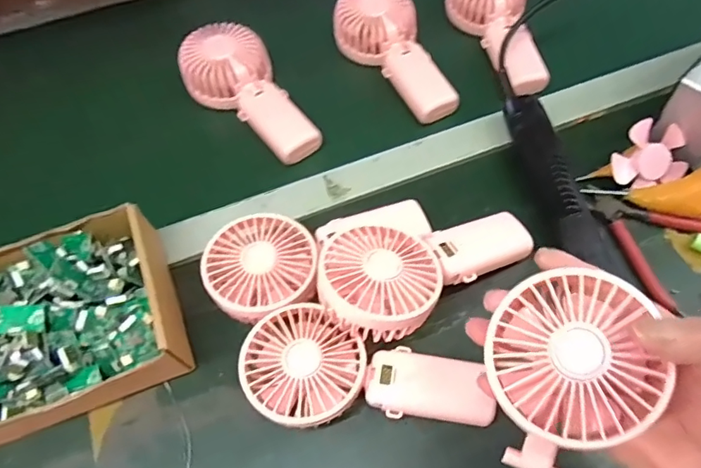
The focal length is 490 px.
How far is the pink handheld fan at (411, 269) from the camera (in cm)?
38.2
